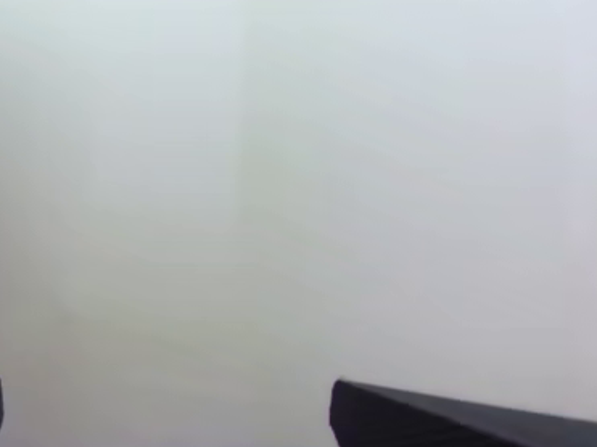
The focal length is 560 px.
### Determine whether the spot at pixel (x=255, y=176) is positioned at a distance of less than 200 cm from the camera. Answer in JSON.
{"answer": true}

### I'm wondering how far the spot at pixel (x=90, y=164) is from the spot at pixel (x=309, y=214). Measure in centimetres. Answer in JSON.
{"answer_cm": 31.8}

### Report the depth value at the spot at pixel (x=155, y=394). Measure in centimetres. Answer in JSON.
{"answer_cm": 73.1}

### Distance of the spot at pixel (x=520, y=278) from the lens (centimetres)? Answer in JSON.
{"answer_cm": 69.9}

